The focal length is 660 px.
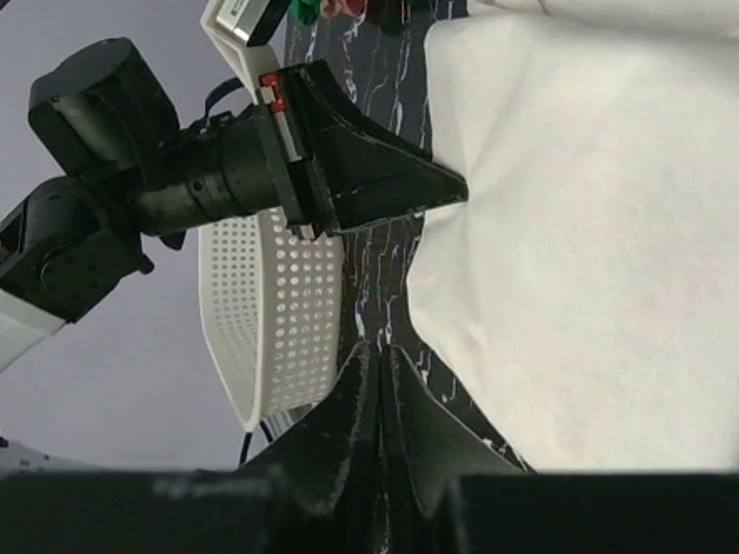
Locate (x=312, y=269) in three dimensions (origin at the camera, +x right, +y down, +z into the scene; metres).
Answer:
(-0.050, -0.007, 0.588)

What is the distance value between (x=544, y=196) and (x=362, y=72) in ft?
1.017

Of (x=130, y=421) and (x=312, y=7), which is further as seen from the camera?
(x=130, y=421)

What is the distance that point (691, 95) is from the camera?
214 mm

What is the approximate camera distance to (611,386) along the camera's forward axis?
272 mm

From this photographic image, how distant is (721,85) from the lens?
0.204m

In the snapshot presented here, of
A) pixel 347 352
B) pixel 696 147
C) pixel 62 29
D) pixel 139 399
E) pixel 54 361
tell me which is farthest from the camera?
pixel 139 399

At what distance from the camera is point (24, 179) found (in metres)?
0.784

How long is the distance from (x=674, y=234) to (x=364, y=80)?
37.1 centimetres

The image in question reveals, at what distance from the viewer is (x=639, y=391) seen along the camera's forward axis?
0.260 metres

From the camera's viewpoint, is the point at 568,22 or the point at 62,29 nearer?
the point at 568,22

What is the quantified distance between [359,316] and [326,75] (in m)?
0.261

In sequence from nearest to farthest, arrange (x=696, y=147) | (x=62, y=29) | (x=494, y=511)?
(x=494, y=511)
(x=696, y=147)
(x=62, y=29)

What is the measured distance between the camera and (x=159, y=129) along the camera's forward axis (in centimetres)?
36.0

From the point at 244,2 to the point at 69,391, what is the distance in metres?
0.744

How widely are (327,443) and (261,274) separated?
1.564 ft

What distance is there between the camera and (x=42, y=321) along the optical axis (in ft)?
1.343

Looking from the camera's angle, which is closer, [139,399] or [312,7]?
[312,7]

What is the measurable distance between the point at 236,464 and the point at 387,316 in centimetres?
64.5

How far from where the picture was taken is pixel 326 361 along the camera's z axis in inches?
24.57

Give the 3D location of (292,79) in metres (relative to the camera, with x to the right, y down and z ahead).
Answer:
(-0.041, -0.106, 0.350)

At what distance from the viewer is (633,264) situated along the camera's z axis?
0.849ft

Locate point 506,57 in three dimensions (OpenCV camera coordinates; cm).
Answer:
(6.6, -10.6, 31.2)
